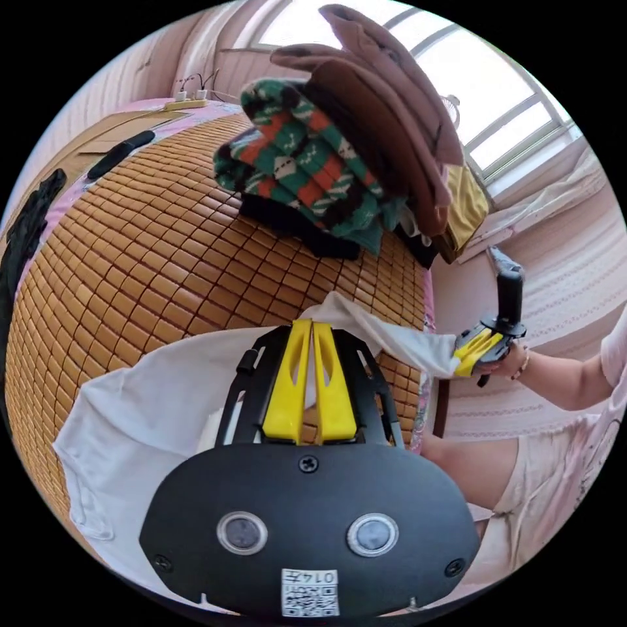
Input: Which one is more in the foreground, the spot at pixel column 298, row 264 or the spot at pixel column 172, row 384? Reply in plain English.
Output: The spot at pixel column 172, row 384 sits closer.
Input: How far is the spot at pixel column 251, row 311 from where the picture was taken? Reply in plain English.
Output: That's 26.2cm.
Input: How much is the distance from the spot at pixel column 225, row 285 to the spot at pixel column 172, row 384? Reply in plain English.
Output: Best guess: 15.8cm.
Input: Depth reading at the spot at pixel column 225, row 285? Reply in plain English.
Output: The camera is 25.5cm from the spot at pixel column 225, row 285.
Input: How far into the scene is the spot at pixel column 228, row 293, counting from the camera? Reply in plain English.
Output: 25.4cm.
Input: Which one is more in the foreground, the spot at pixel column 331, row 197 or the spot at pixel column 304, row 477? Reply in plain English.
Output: The spot at pixel column 304, row 477.
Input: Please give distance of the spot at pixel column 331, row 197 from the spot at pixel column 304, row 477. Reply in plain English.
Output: 30.9cm
